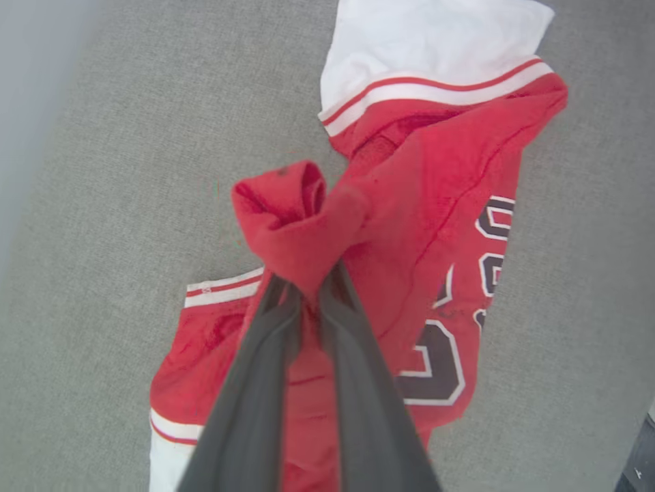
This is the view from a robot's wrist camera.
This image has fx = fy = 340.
[request] What's the depth to the garment near [437, 171]?
a. 17.6cm b. 8.2cm c. 3.8cm d. 1.8cm
[reply] a
[request] The spot at [172, 65] — depth?
a. 25.2cm b. 13.0cm
[reply] a
[request] Which one is farther, camera-wise: the spot at [78, 303] or the spot at [570, 56]?
a. the spot at [570, 56] b. the spot at [78, 303]
[reply] b
[request] Need depth of the spot at [426, 56] from the camera.
a. 19.8cm b. 34.3cm
[reply] a
[request] dist the garment near [437, 171] to the spot at [426, 56]?
a. 3.7cm b. 17.4cm c. 8.0cm d. 1.7cm
[reply] c
